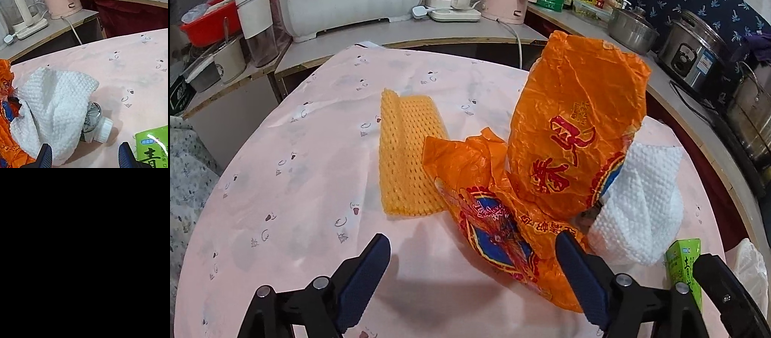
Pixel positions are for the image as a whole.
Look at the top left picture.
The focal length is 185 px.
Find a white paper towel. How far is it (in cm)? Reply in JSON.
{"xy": [54, 108], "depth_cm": 16.9}
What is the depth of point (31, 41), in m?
0.622
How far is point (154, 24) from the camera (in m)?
0.523
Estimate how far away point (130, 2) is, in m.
0.518
